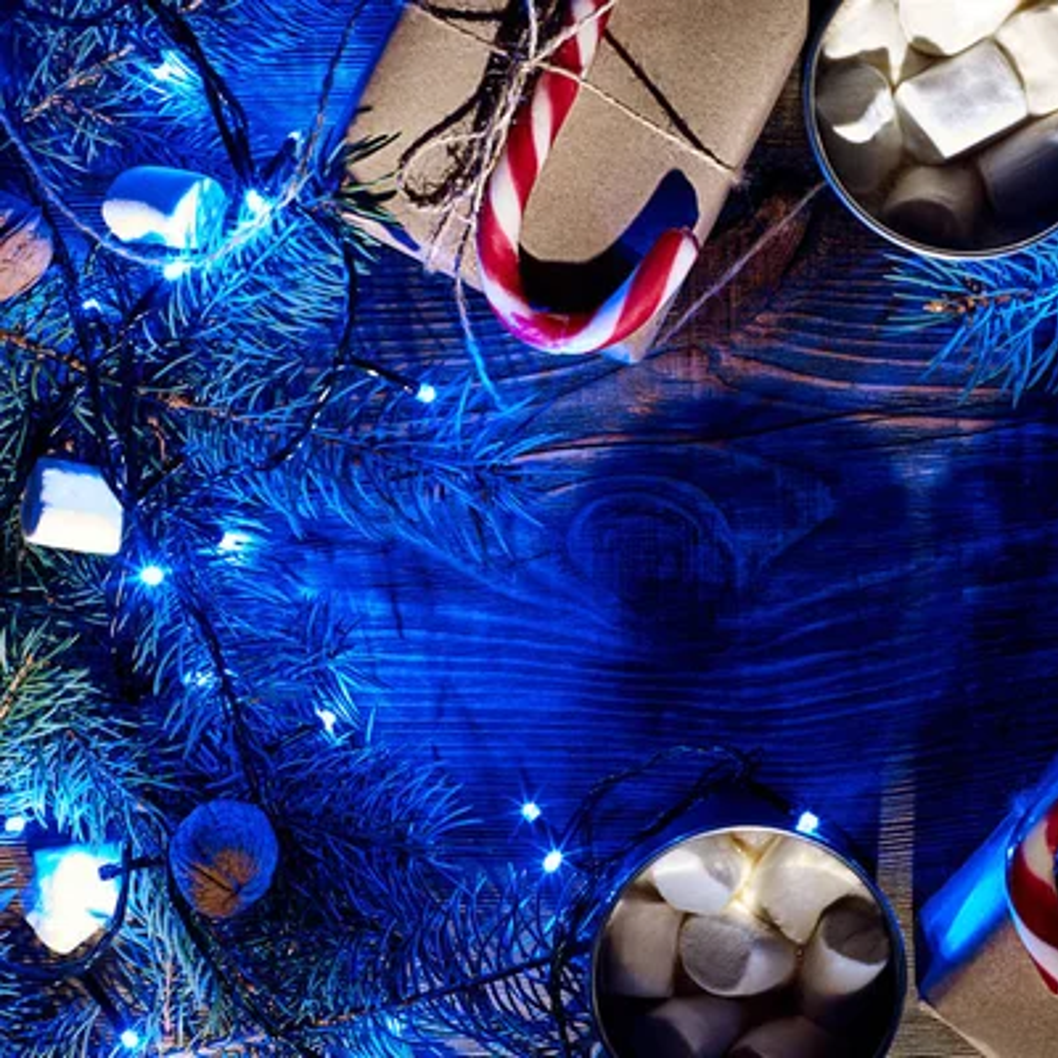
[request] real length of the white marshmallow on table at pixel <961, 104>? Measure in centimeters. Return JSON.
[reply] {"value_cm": 3.3}
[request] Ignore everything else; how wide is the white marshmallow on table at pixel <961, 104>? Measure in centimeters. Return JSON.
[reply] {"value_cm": 2.4}
